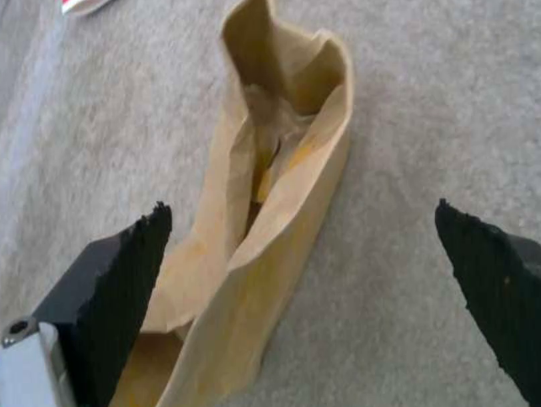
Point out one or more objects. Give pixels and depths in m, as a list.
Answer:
- crumpled brown paper bag (258, 244): 0.134 m

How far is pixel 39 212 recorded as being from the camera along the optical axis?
1.167ft

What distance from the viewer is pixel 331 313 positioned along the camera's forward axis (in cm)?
17.6

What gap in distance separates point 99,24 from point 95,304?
0.391m

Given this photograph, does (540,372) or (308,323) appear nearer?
(540,372)

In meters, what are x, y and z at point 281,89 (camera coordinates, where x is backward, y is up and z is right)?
(-0.185, 0.048, 0.006)

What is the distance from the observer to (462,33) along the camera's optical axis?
17.9cm

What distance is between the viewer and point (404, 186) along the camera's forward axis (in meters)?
0.174

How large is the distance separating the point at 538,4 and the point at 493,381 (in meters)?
0.142

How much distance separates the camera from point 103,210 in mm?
300

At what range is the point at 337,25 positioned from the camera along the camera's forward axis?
222 millimetres

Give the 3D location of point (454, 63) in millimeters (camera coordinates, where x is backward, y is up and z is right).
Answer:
(-177, 57, 101)

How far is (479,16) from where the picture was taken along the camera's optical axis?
17.7 cm

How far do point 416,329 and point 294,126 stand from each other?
10.9cm

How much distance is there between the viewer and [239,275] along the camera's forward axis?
13.5 centimetres

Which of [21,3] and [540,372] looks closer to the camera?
[540,372]

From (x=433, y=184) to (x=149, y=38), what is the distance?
28.7 centimetres

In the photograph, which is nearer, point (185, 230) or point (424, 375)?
point (424, 375)
